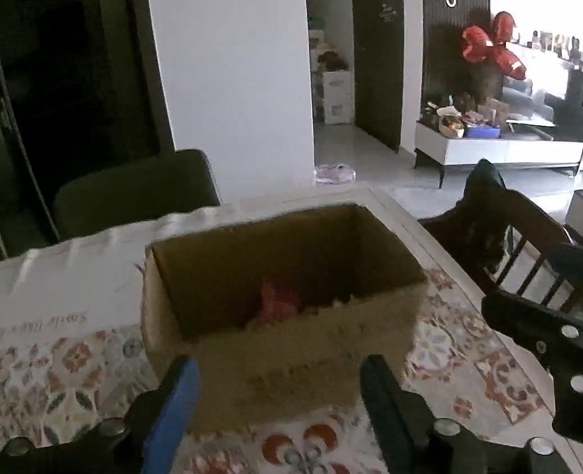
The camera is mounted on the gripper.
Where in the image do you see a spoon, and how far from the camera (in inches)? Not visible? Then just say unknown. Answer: unknown
